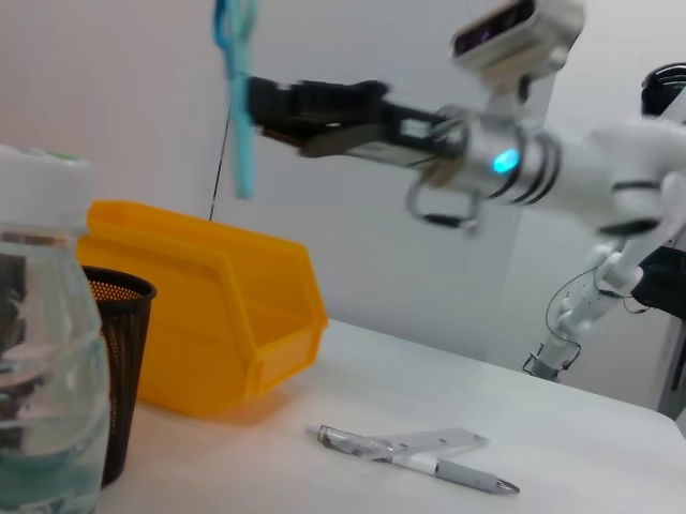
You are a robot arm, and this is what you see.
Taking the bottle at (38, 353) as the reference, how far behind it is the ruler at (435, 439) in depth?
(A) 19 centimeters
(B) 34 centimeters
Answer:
B
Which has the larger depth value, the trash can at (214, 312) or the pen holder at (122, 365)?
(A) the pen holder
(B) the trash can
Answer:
B
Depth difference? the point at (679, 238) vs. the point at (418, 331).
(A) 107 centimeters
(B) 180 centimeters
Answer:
A
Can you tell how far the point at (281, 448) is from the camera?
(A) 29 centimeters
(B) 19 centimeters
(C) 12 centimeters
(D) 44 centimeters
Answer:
D
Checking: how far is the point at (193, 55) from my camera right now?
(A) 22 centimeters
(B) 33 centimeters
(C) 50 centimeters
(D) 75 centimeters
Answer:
D
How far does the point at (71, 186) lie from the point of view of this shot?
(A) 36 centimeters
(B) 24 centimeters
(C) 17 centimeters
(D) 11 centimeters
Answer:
C
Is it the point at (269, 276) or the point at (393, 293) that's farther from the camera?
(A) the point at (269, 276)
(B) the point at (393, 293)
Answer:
B
